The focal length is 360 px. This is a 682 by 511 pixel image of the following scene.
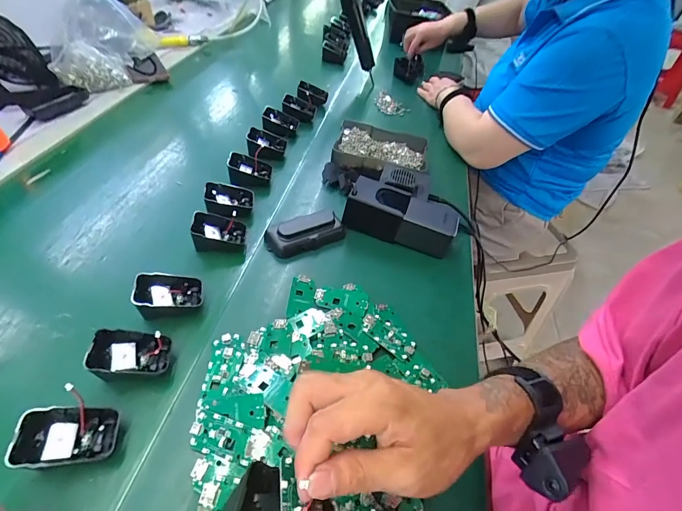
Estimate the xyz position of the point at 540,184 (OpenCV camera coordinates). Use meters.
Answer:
(0.411, -0.147, 0.749)

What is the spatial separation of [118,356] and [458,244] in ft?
1.483

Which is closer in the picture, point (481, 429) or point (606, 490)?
point (481, 429)

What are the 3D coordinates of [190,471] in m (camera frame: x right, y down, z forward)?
(-0.125, 0.180, 0.303)

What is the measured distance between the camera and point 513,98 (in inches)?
25.44

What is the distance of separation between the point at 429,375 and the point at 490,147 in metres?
0.481

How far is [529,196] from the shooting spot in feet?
2.551

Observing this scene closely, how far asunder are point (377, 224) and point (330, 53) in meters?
0.709

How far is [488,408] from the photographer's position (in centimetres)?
26.4

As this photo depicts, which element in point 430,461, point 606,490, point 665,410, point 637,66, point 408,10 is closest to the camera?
point 430,461

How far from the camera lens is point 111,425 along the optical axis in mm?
320

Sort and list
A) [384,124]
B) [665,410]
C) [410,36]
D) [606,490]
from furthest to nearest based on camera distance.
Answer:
[410,36] > [384,124] > [606,490] > [665,410]

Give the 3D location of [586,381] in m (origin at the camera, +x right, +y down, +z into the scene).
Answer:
(0.216, 0.111, 0.320)

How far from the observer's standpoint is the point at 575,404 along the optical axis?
30.8cm

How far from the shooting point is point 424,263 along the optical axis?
0.519 meters

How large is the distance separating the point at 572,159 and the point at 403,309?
51.7 centimetres

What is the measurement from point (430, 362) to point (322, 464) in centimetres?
22.2

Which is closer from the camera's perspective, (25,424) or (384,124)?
(25,424)

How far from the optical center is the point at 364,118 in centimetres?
84.5

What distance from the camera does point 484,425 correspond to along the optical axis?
0.818ft

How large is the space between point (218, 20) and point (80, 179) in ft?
2.668

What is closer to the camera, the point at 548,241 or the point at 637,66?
the point at 637,66

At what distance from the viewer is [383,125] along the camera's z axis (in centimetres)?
84.6
